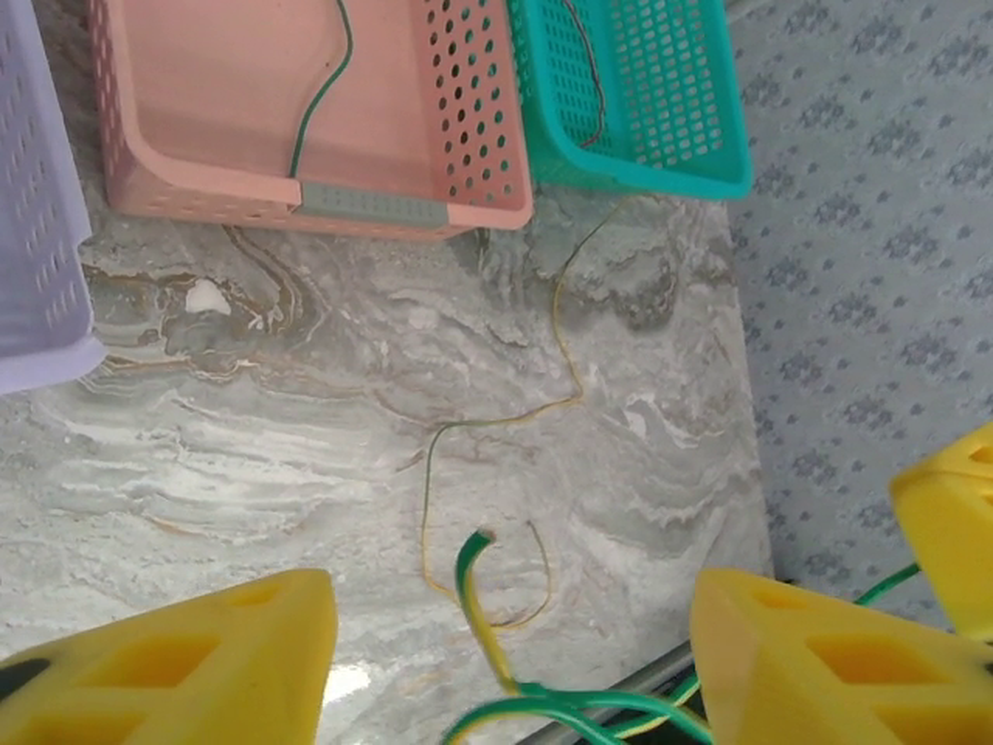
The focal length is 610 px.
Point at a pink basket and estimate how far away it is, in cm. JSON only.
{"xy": [415, 154], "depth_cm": 40.2}
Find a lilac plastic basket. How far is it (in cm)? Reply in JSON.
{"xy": [33, 194], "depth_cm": 22.4}
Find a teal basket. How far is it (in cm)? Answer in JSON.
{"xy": [674, 138], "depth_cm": 54.5}
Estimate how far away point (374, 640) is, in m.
0.344
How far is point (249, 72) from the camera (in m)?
0.331
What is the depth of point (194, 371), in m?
0.298
